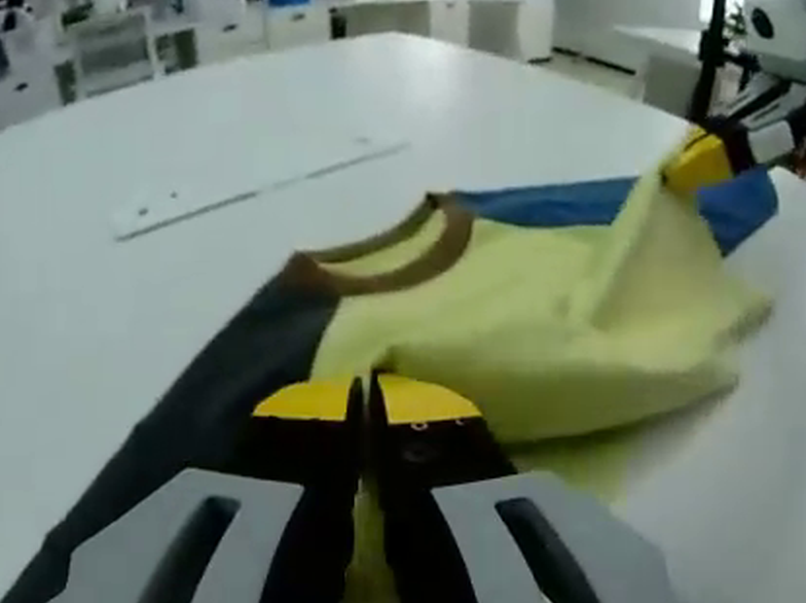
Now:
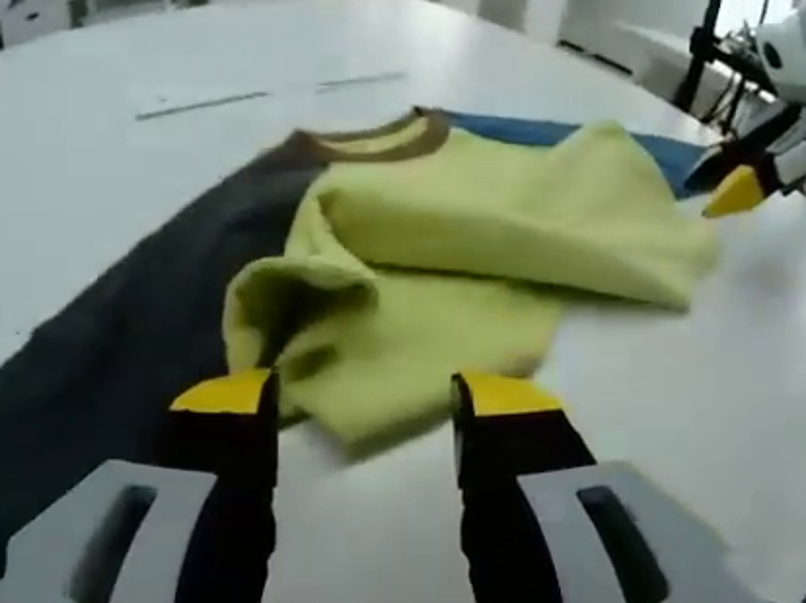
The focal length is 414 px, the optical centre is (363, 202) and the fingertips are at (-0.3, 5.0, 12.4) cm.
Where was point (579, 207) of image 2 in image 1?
[624, 307]
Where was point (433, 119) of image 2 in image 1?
[450, 210]
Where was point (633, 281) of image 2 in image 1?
[688, 386]
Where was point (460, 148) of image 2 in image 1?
[486, 250]
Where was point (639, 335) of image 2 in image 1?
[696, 443]
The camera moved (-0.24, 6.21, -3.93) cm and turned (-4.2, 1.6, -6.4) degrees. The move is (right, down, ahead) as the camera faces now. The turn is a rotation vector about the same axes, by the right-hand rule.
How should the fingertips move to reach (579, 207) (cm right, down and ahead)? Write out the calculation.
Same point in image 1: (624, 307)
Lens distortion: too large to triangulate
Depth ≈ 26.3 cm
Right of the camera ≈ 15.1 cm
Down from the camera ≈ 0.3 cm
From the fingertips = (right, down, depth) - fingertips = (15.1, 0.3, 26.3) - (-0.3, 5.0, 12.4) = (15.4, -4.7, 13.9) cm
Between the fingers? no
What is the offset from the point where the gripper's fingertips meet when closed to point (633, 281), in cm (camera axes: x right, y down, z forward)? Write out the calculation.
Same point in image 1: (688, 386)
Lens distortion: too large to triangulate
Depth ≈ 18.8 cm
Right of the camera ≈ 14.7 cm
Down from the camera ≈ 4.3 cm
From the fingertips = (right, down, depth) - fingertips = (14.7, 4.3, 18.8) - (-0.3, 5.0, 12.4) = (15.0, -0.7, 6.4) cm
Between the fingers? no
